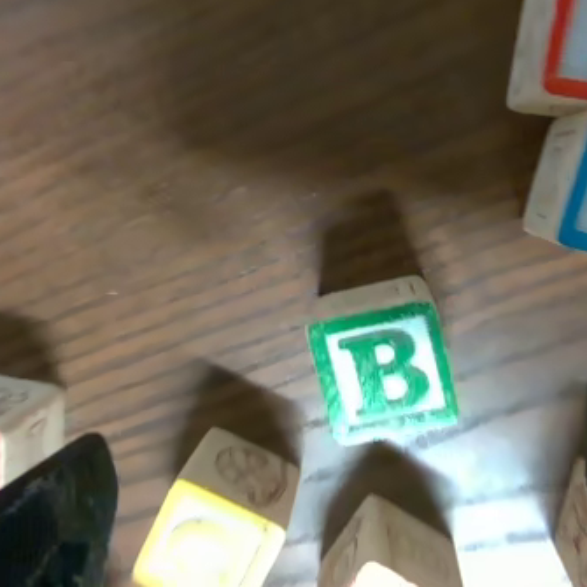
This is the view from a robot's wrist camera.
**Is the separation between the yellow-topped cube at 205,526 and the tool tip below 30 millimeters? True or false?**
False.

